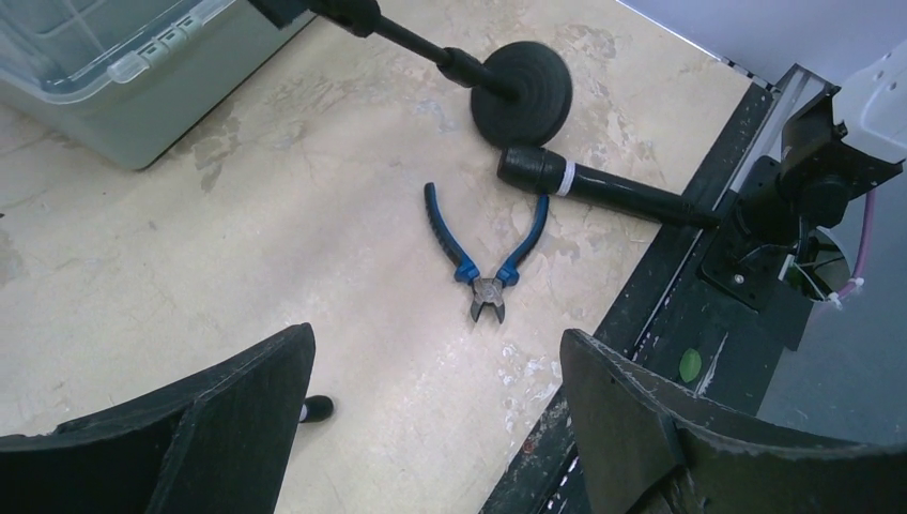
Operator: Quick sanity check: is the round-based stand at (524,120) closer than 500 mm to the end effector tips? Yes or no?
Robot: Yes
